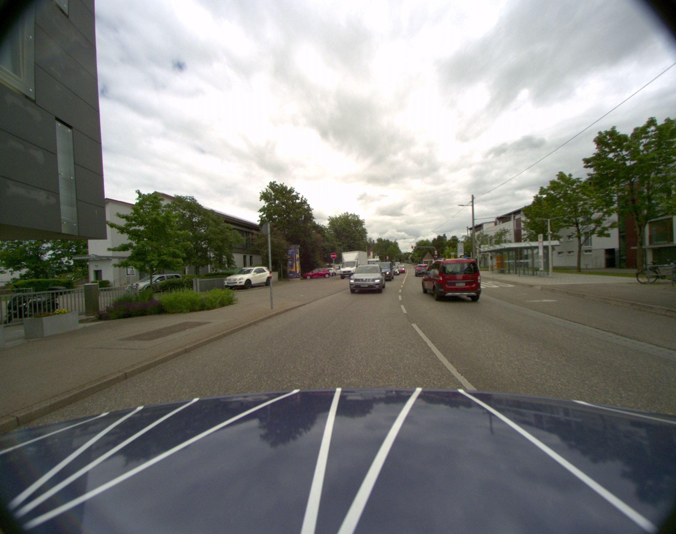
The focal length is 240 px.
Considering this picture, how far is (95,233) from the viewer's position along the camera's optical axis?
7.62m

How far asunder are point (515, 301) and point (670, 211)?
508 centimetres

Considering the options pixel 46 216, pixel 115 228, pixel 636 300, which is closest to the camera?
pixel 46 216

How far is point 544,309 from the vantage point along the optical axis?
805cm

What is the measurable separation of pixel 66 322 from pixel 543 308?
15.0m

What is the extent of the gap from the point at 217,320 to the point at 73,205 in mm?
5288

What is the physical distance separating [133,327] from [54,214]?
12.0 ft

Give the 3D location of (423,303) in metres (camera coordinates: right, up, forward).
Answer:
(3.50, -1.42, 9.86)

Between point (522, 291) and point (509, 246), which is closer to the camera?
point (522, 291)

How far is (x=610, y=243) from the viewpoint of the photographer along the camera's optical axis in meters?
28.1

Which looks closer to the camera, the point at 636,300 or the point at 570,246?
the point at 636,300

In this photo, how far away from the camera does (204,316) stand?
27.5 feet

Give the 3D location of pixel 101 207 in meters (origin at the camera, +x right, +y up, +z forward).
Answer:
(-7.91, 2.05, 7.88)

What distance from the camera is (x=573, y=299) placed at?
9188mm

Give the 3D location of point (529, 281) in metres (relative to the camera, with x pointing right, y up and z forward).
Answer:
(11.76, -0.75, 14.67)

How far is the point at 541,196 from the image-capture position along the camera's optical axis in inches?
1194

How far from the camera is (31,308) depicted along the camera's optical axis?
8.47m

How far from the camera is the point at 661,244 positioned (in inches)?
853

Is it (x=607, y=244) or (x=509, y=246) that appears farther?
(x=607, y=244)

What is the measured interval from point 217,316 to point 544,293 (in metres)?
14.1

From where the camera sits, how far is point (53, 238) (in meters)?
6.52

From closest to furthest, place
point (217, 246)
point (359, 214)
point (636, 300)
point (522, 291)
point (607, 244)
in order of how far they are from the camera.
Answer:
point (636, 300)
point (522, 291)
point (217, 246)
point (607, 244)
point (359, 214)

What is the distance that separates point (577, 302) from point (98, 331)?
52.2 ft
